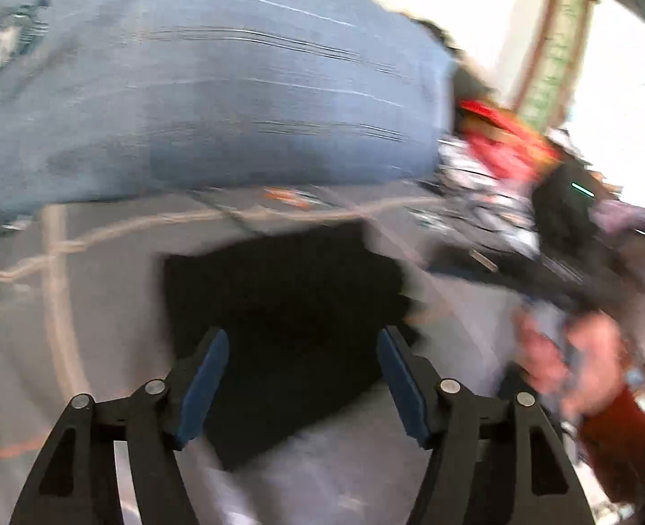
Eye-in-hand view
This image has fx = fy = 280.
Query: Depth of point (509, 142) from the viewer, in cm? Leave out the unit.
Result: 70
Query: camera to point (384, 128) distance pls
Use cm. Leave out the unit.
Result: 57
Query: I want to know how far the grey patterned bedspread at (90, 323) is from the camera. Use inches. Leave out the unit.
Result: 7
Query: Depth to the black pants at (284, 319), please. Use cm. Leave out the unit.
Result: 25
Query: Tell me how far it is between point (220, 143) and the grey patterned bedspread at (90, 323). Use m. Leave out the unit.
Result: 0.31
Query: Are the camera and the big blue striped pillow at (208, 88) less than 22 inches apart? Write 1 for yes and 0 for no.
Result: 1
